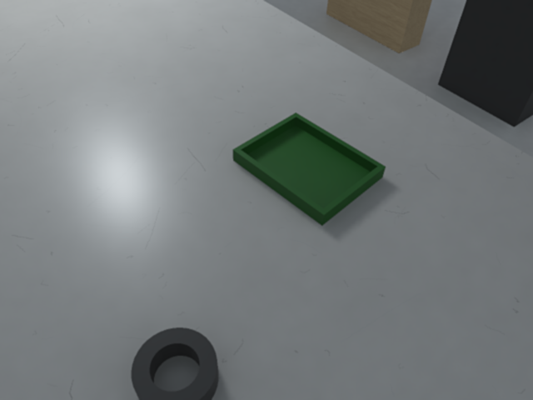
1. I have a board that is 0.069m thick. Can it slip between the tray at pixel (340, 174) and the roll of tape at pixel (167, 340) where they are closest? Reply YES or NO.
YES
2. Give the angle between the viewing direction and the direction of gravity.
44°
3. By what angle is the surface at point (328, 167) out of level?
0°
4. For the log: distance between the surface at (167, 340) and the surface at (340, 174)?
0.231m
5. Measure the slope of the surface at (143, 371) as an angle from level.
0°
